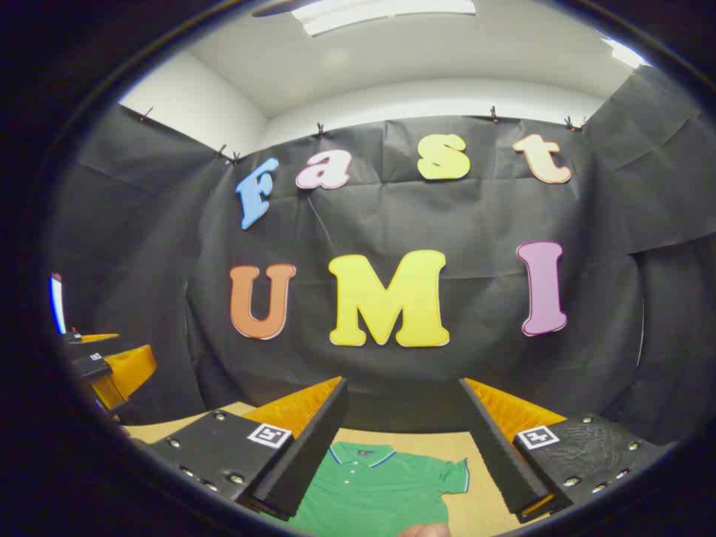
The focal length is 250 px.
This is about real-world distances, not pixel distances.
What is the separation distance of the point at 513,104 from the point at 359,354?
2094 mm

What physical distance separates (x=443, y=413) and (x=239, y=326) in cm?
74.0

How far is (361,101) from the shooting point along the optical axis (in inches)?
66.27

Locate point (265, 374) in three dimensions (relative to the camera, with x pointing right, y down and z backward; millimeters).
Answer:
(-336, 400, -712)

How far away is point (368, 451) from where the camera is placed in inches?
18.74

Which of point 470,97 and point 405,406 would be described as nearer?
point 405,406

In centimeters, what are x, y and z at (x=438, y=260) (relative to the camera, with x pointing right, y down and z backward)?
(23.2, -2.6, -66.3)

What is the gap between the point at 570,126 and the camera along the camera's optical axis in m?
0.611

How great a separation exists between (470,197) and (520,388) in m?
0.717

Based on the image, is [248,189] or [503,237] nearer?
[503,237]

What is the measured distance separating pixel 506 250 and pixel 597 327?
42.7 cm

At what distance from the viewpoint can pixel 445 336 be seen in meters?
0.596

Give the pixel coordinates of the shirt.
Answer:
(373, 493)

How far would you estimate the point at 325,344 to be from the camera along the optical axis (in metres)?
0.688

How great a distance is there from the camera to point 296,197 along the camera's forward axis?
865 millimetres

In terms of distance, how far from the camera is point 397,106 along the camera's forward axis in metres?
1.529

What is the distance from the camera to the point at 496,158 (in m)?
0.724

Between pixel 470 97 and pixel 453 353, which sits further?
pixel 470 97
